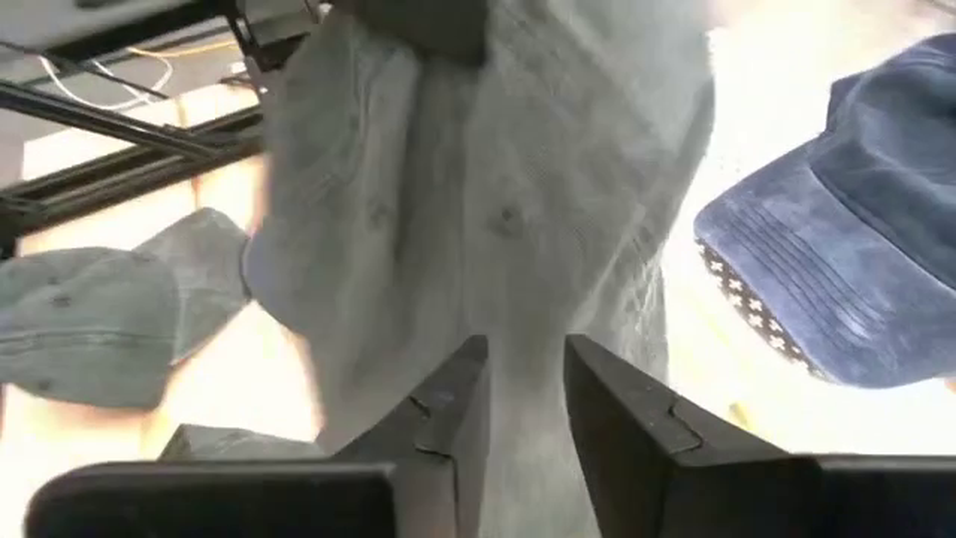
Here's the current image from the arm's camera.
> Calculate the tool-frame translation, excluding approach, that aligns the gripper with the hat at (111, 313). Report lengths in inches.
left 12.4 inches / down 4.5 inches
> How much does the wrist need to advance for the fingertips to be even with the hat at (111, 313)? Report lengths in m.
0.254 metres
